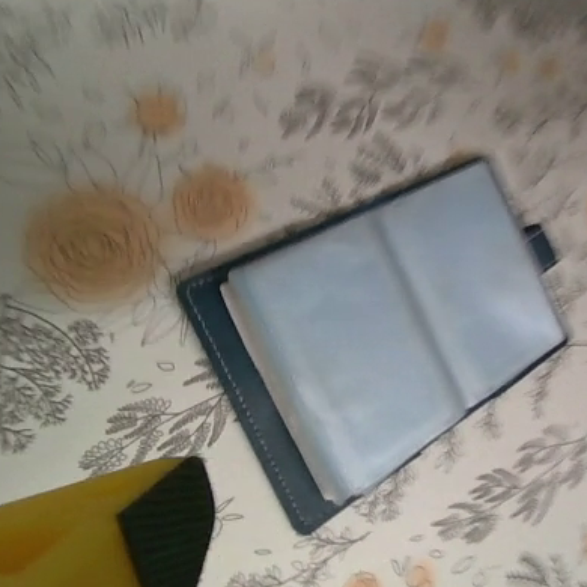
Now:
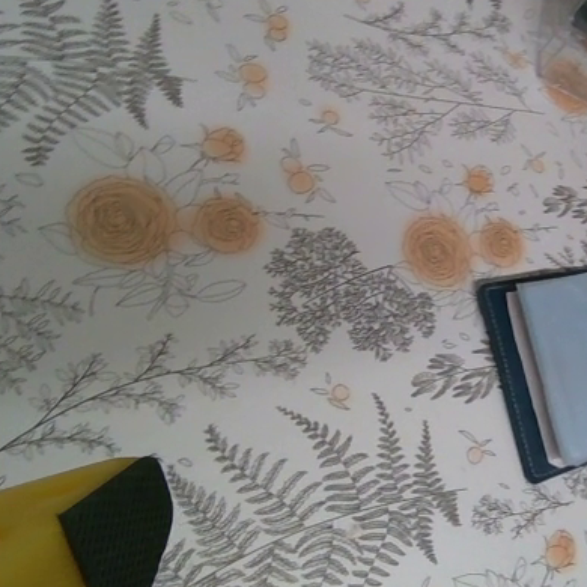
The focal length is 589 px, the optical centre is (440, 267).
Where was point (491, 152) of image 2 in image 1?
[175, 59]
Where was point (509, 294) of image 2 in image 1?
[223, 288]
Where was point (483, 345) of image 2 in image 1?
[201, 368]
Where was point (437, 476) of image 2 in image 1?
hidden
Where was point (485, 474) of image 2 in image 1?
[230, 548]
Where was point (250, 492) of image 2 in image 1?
out of view
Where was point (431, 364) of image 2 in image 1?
[112, 427]
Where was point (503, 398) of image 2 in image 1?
[244, 434]
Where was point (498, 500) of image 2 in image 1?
[257, 574]
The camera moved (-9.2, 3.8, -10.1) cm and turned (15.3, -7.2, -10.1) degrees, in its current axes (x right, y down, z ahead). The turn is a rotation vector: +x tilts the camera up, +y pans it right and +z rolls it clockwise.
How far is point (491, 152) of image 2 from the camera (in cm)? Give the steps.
Same point in image 1: (175, 59)
Lens distortion: small
Corrected for the turn = (175, 59) rotated by (-15.3, 7.2, 10.1) degrees = (295, 197)
Parallax in x = 295 - 491 = -196 px
Pixels from centre = 295 - 440 = -145 px
Depth = (focal length * move right - pixels from centre * move ahead) / parallax = (589 * (-9.2) - (-145) * (-10.1)) / (-196) = (-5418.8 - 1464.5) / (-196) = -6883.3 / (-196) = 35.1 cm
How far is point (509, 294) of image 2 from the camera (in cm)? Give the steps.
Same point in image 1: (223, 288)
Lens distortion: small
Corrected for the turn = (223, 288) rotated by (-15.3, 7.2, 10.1) degrees = (283, 413)
Parallax in x = 283 - 509 = -226 px
Pixels from centre = 283 - 440 = -157 px
Depth = (focal length * move right - pixels from centre * move ahead) / parallax = (589 * (-9.2) - (-157) * (-10.1)) / (-226) = (-5418.8 - 1585.7) / (-226) = -7004.5 / (-226) = 31.0 cm
